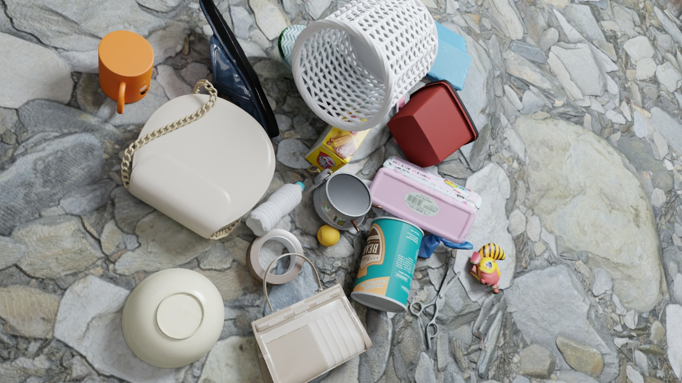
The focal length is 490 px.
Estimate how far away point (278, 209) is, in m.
0.818
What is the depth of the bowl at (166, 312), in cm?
72.2
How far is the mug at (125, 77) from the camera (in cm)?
77.0
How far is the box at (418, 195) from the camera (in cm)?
93.8
